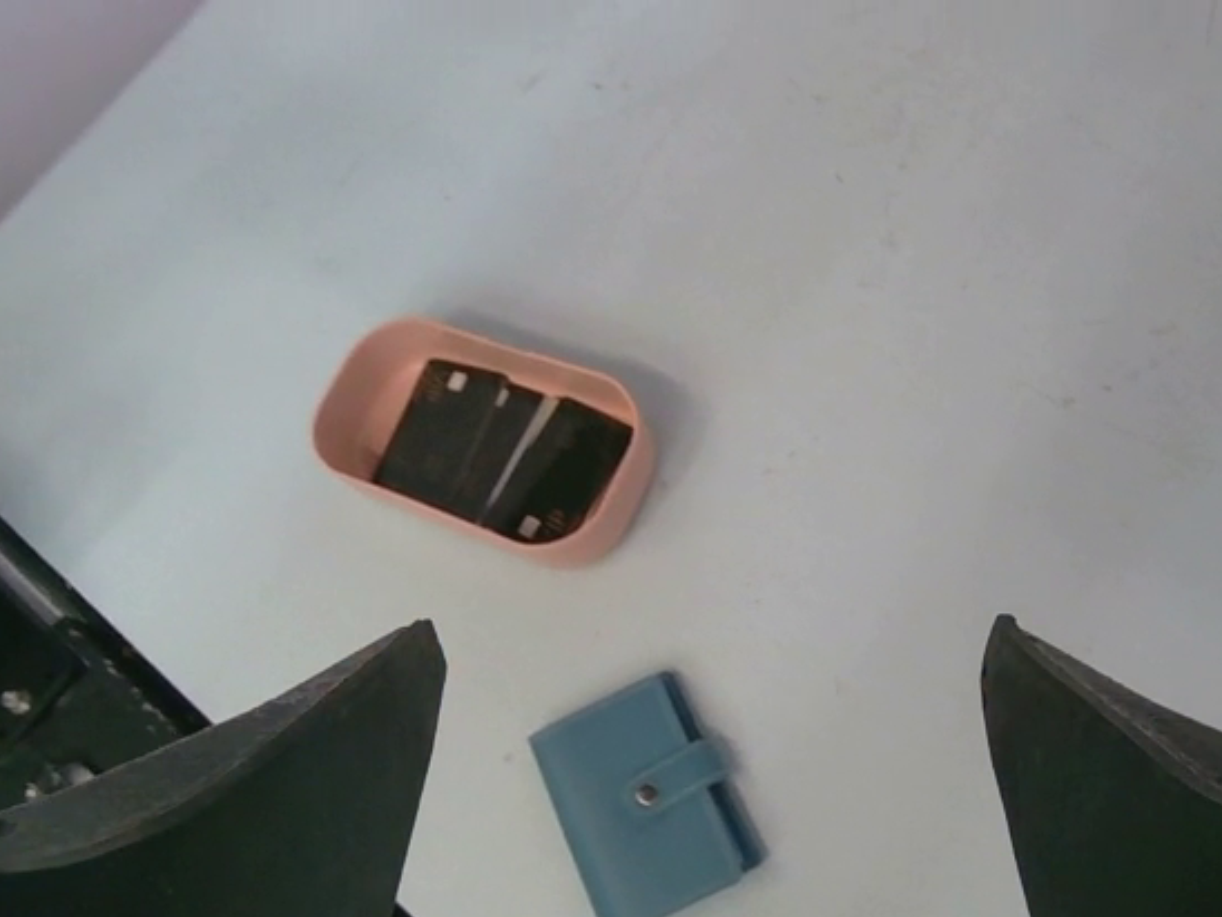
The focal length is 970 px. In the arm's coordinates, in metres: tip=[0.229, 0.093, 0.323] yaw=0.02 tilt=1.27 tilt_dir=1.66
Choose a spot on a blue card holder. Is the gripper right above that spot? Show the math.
Blue card holder: pixel (661, 837)
Going straight down, the gripper lands at: (861, 821)
Gap right in the picture: about -0.089 m
Gap up in the picture: about -0.006 m
Picture right, in the arm's axes = (cos(yaw), sin(yaw)) = (cos(0.02), sin(0.02)) = (1.000, 0.020)
Picture up, in the arm's axes = (-sin(yaw), cos(yaw)) = (-0.020, 1.000)
Move = gap right * picture right + gap up * picture up = -0.089 * (1.000, 0.020) + (-0.006) * (-0.020, 1.000) = (-0.089, -0.008) m
New position = tip + move = (0.229, 0.093) + (-0.089, -0.008) = (0.140, 0.085) m
Length of the move = sqrt((-0.089)^2 + (-0.008)^2) = 0.089 m
Lined up (within 0.02 m)? 0.089 >= 0.02, so no
